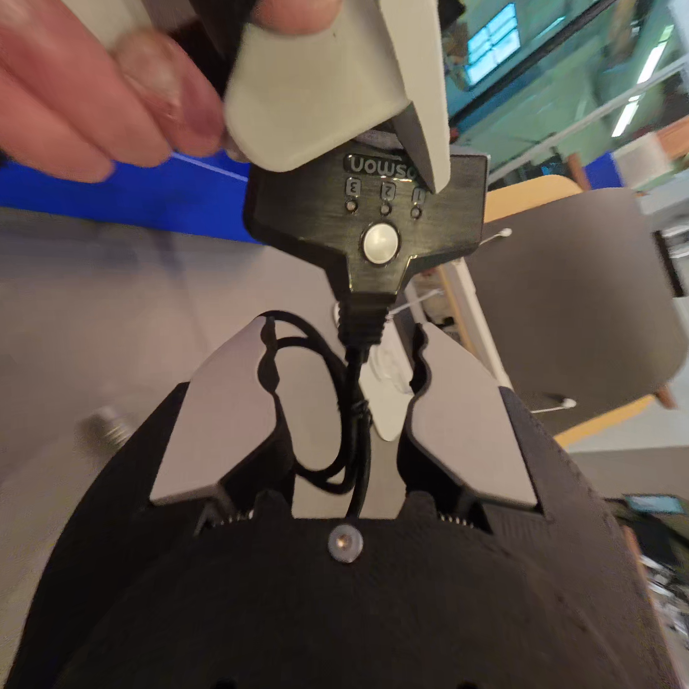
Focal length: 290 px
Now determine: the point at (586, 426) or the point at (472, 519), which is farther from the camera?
the point at (586, 426)
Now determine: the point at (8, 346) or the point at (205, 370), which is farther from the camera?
the point at (8, 346)
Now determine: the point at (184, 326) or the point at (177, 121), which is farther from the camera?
the point at (184, 326)
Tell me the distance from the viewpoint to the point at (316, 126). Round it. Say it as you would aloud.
eight centimetres
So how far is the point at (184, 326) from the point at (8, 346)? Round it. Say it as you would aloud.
ten centimetres
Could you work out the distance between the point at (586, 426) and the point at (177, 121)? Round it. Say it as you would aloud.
forty-nine centimetres
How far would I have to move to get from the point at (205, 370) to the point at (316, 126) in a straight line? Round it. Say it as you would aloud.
eight centimetres
